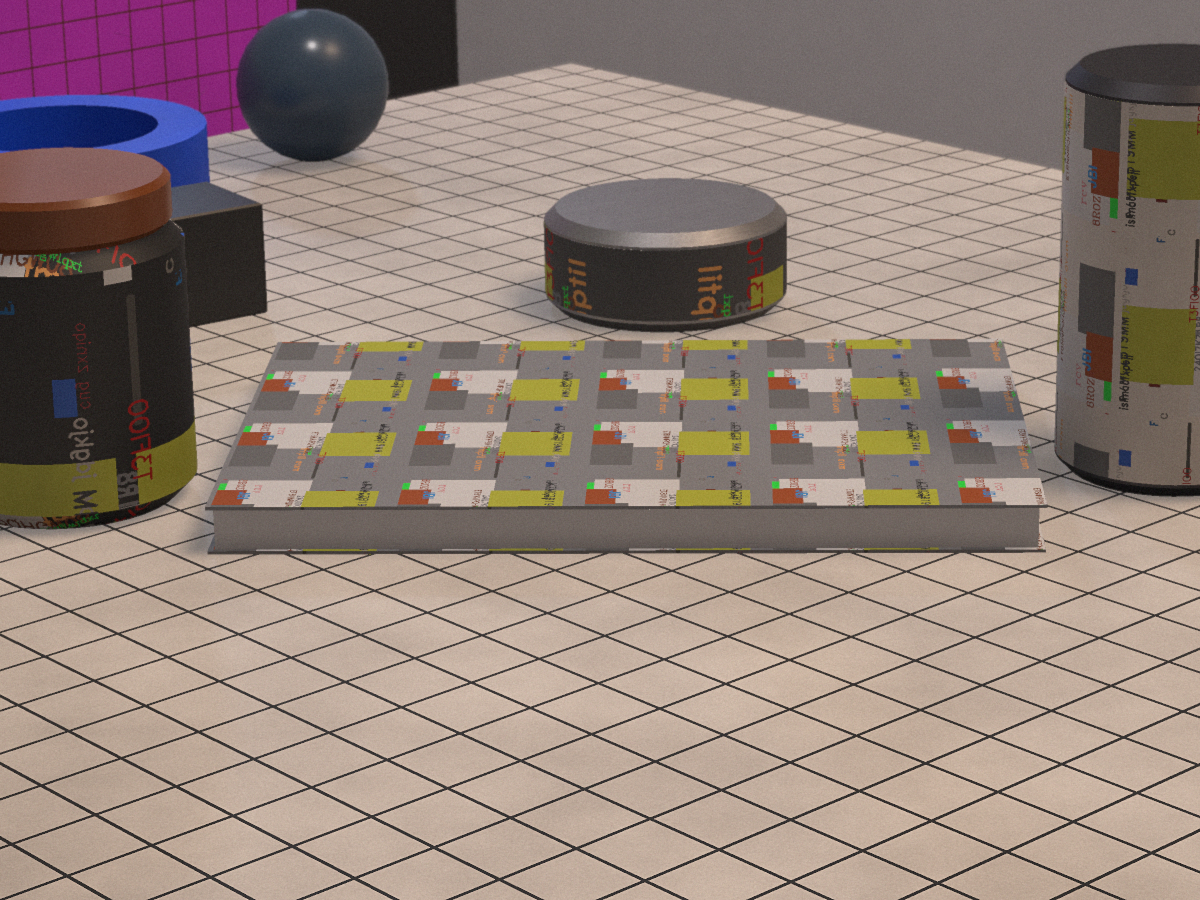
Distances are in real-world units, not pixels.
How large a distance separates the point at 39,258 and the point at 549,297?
0.269 metres

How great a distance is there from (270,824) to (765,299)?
425mm

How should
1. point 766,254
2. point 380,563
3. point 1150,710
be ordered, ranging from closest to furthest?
point 1150,710 < point 380,563 < point 766,254

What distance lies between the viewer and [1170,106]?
0.932 m

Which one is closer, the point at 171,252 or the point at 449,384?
the point at 171,252

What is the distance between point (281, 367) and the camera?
106.0cm

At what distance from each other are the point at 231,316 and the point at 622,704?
0.372 m

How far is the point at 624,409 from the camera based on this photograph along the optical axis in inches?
39.88

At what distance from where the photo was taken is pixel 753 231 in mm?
1138

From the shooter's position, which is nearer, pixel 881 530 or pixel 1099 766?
pixel 1099 766

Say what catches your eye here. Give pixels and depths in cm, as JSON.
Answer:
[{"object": "book", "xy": [632, 449], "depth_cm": 97.7}]

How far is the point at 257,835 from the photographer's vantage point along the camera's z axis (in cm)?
76.3

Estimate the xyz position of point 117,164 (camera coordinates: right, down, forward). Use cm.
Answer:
(-14.0, -8.3, 97.1)

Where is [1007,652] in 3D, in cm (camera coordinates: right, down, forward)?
(10.5, 5.2, 86.1)

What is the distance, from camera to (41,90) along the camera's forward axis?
5.365ft

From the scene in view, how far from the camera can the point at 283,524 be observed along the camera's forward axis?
937 mm

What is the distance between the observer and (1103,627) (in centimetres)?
87.6

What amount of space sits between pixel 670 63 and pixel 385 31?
191.2 cm
